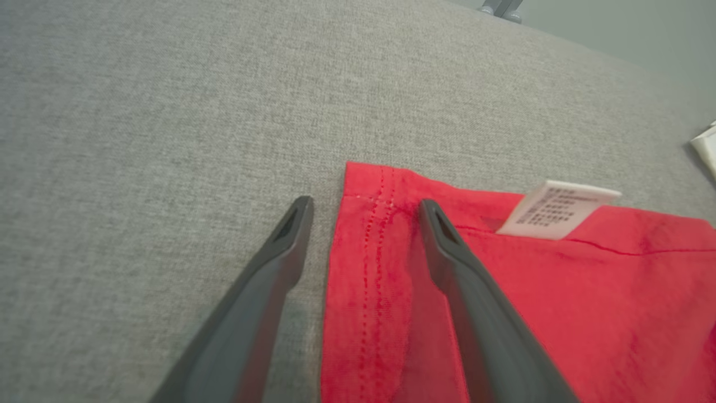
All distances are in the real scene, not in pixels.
> How far do you reckon pixel (x=86, y=296) is from pixel (x=460, y=283)? A rough figure will do. Spell it out.
Ten centimetres
> i need the depth for pixel (x=211, y=84)
A rough figure will do. Spell it out.
Eleven centimetres
> Pixel (x=656, y=97) is how far from the camera? A rough figure will do. Spell it out.
Nineteen centimetres
